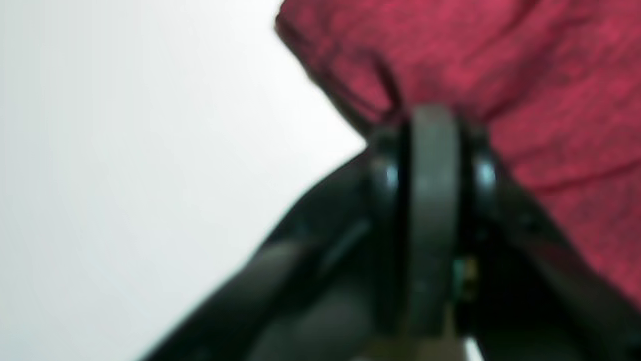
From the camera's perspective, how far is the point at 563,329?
64 mm

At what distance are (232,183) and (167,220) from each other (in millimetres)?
19

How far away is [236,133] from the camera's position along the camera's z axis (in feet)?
0.497

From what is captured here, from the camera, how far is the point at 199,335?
0.067 metres

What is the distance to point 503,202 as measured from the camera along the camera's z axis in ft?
0.291

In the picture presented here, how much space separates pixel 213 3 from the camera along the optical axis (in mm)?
160

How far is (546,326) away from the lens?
0.069 m

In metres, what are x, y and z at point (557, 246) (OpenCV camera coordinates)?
(0.035, 0.010, 0.077)

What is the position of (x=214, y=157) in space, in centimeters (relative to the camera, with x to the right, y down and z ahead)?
(-2.7, -0.6, 15.1)

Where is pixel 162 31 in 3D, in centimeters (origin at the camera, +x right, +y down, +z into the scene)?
(-4.3, -4.1, 16.1)

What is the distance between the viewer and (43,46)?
0.165 metres

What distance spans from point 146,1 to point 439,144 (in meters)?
0.104

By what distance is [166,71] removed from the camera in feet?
0.520

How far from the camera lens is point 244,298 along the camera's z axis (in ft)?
0.236

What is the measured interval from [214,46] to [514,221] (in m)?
0.104

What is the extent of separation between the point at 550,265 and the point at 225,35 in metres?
0.116
